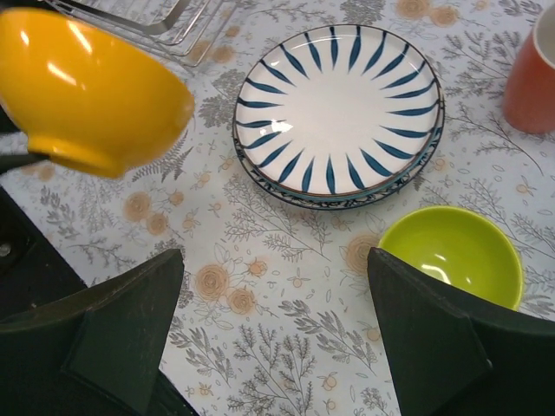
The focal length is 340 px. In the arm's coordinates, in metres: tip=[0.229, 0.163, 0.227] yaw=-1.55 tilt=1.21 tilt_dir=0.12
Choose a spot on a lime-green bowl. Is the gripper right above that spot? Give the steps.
Lime-green bowl: at (449, 243)
Going straight down, the gripper lands at: (329, 295)
Gap right in the image ≈ 0.113 m
Gap up in the image ≈ 0.042 m
Image right, in the arm's axes = (cos(yaw), sin(yaw)) = (cos(-1.55), sin(-1.55)) = (0.021, -1.000)
Image up, in the arm's axes = (-sin(yaw), cos(yaw)) = (1.000, 0.021)
Move = gap right · image right + gap up · image up = 0.113 · (0.021, -1.000) + 0.042 · (1.000, 0.021) = (0.044, -0.112) m
New position = tip + move = (0.229, 0.163) + (0.044, -0.112) = (0.273, 0.051) m
Distance to move = √(0.044² + (-0.112)²) = 0.120 m
Lined up (within 0.02 m)? 0.120 ≥ 0.02, so no
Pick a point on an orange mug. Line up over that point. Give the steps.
Orange mug: at (529, 101)
Going straight down, the gripper lands at: (329, 295)
Gap right in the image ≈ 0.189 m
Gap up in the image ≈ 0.157 m
Image right, in the arm's axes = (cos(yaw), sin(yaw)) = (cos(-1.55), sin(-1.55)) = (0.021, -1.000)
Image up, in the arm's axes = (-sin(yaw), cos(yaw)) = (1.000, 0.021)
Move = gap right · image right + gap up · image up = 0.189 · (0.021, -1.000) + 0.157 · (1.000, 0.021) = (0.161, -0.186) m
New position = tip + move = (0.229, 0.163) + (0.161, -0.186) = (0.390, -0.023) m
Distance to move = √(0.161² + (-0.186)²) = 0.246 m
Lined up to begin with (within 0.02 m)? 0.246 ≥ 0.02, so no
